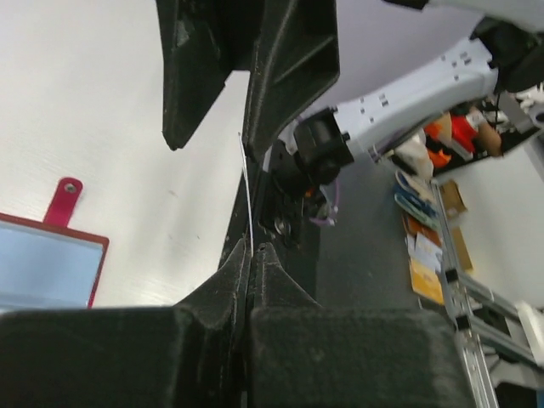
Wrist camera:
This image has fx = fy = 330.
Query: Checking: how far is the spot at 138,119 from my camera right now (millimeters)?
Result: 450 millimetres.
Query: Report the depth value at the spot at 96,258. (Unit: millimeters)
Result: 323 millimetres.
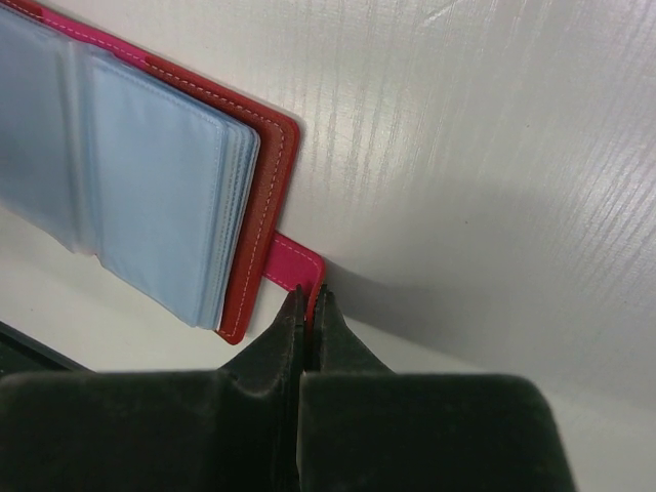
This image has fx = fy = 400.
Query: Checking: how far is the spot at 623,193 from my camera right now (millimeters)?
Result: 96 millimetres.
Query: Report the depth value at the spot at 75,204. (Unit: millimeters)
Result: 169 millimetres.
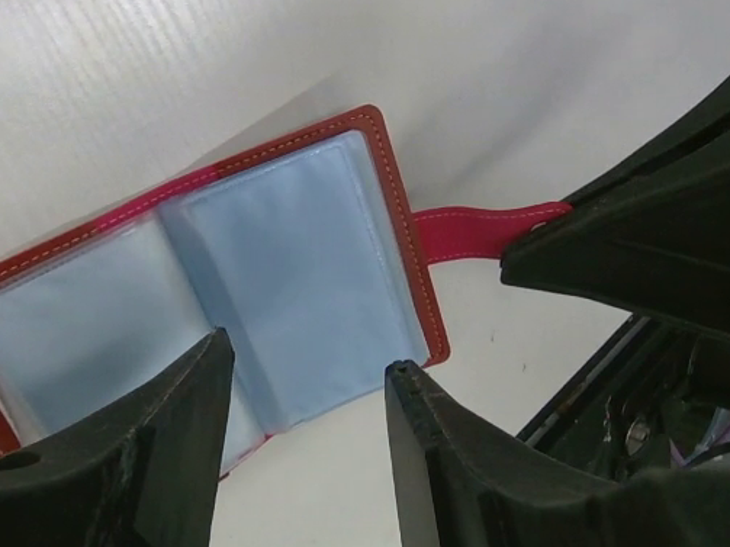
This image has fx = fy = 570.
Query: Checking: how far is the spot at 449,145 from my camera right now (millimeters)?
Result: 253 millimetres.
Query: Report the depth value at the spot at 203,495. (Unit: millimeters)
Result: 113 millimetres.
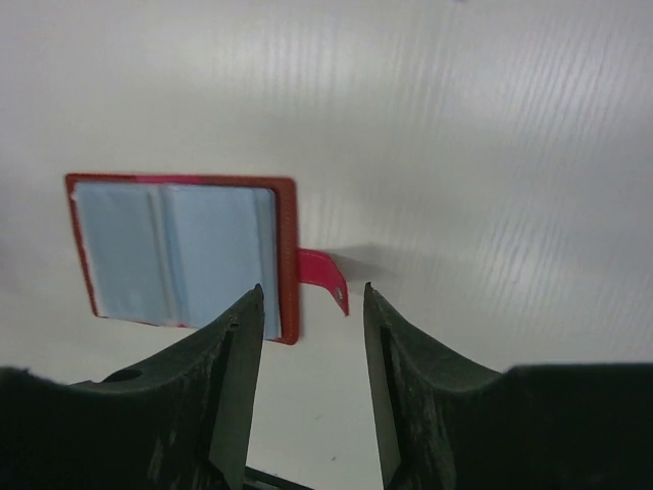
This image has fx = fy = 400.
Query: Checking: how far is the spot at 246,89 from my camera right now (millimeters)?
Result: 214 millimetres.
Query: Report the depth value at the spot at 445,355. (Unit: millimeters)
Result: 86 millimetres.
